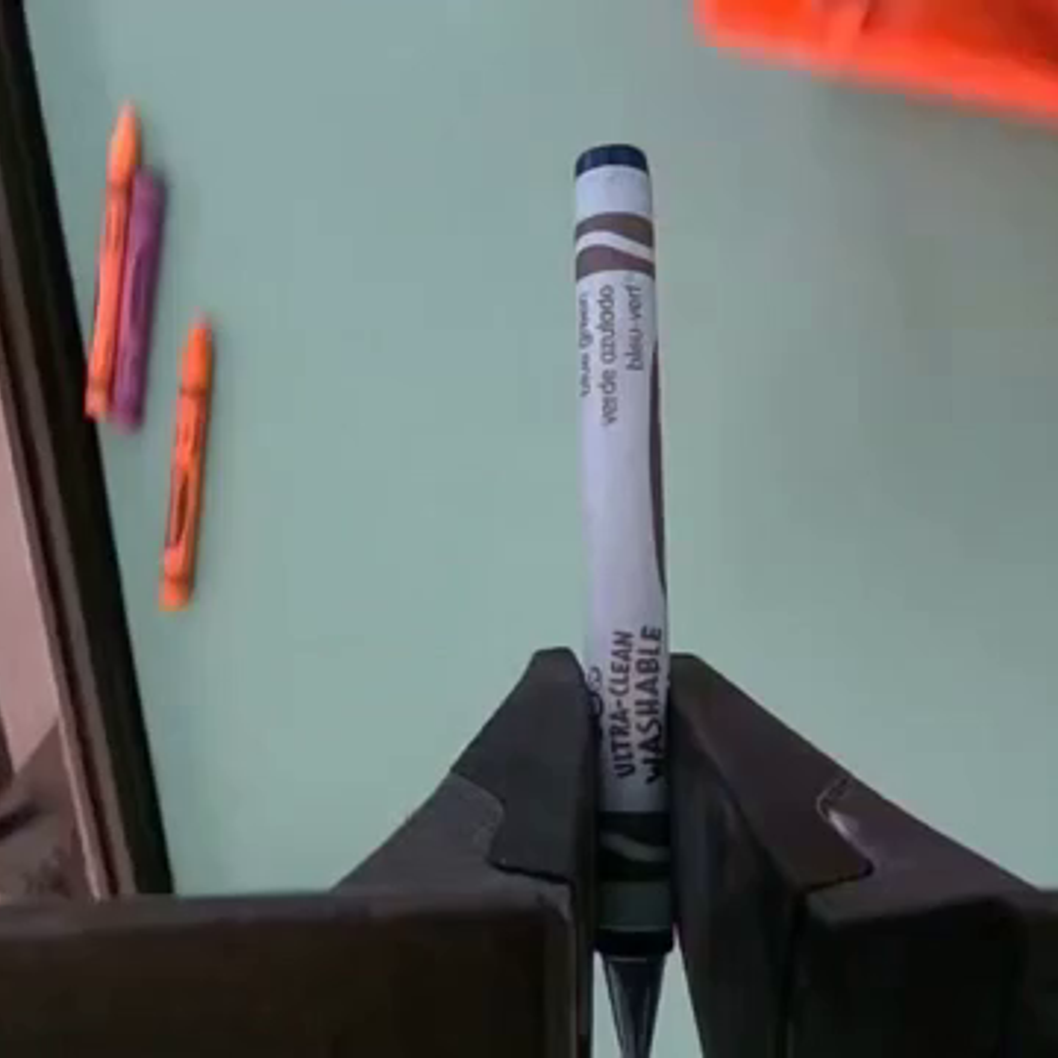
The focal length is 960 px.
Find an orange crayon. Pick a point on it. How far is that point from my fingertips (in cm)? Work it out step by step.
Where the fingertips would meet: pixel (625, 704), depth ≈ 11.0 cm
Orange crayon: pixel (198, 351), depth ≈ 27.7 cm
Forward = object depth − fingertip depth = 27.7 − 11.0 = 16.7 cm
Right of the fingertips ≈ -10.9 cm
Down from the fingertips ≈ -7.3 cm
Total distance = √(forward² + right² + down²) = √(16.7² + (-10.9)² + (-7.3)²) = 21.2 cm
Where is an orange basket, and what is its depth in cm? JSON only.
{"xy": [1041, 83], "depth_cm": 14.5}
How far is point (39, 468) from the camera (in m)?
0.30
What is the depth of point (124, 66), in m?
0.27
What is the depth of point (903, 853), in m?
0.06
